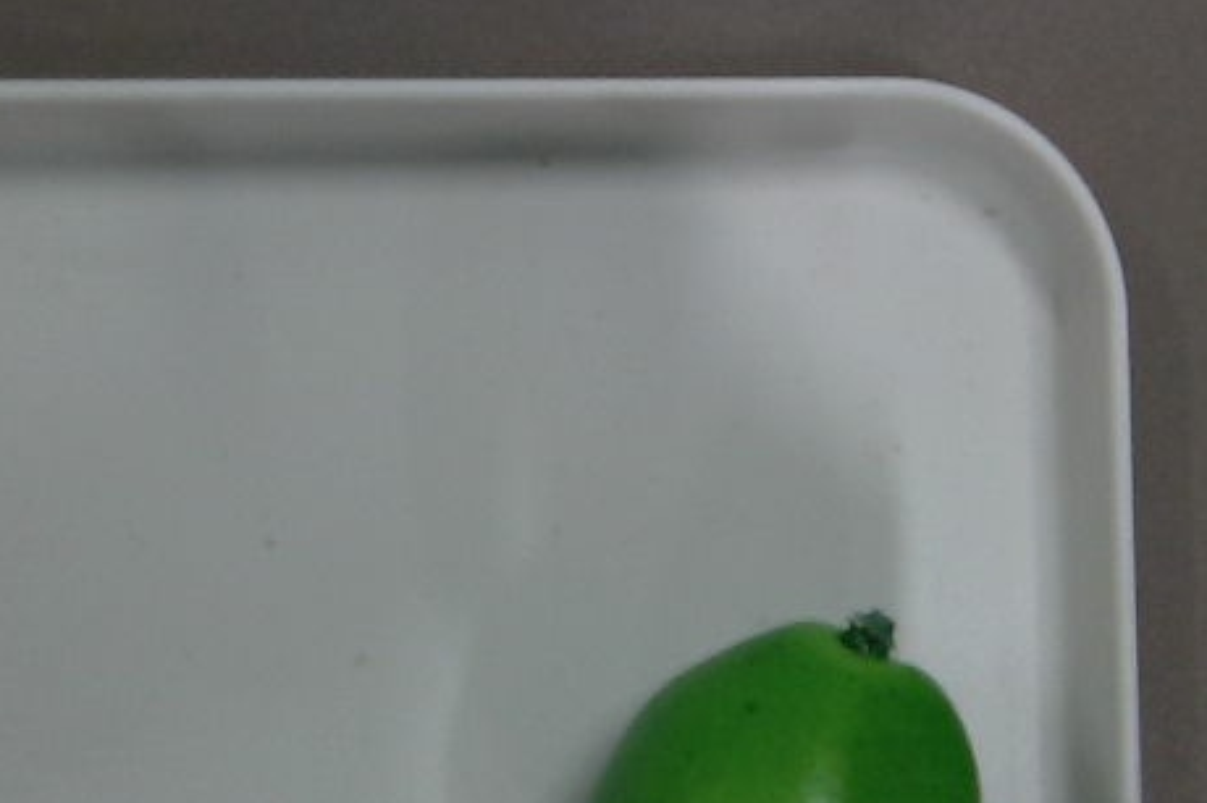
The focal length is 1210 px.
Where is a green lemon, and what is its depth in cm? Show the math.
Location: (796, 780)
Edge pixels: (610, 764), (974, 764)
Span in pixels = 974 − 610 = 364 px
Actual span ≈ 4.8 cm
Depth = focal length × actual span / span in pixels = 1210 × 4.8 / 364 = 16.0 cm
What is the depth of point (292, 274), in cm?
17.8
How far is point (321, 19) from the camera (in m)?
0.179
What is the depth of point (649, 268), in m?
0.183
